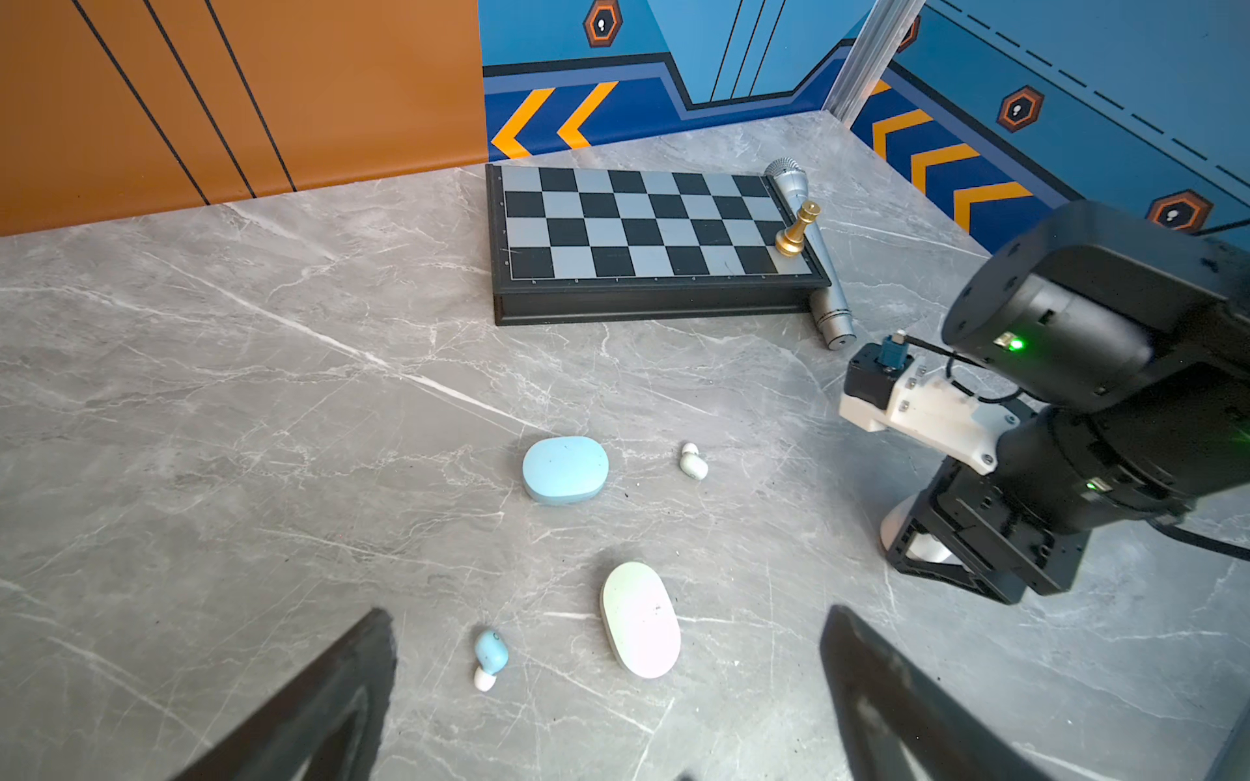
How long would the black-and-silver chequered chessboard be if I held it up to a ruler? Approximately 281mm
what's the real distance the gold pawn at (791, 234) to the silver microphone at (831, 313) Approximately 80mm
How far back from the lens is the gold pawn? Approximately 421mm
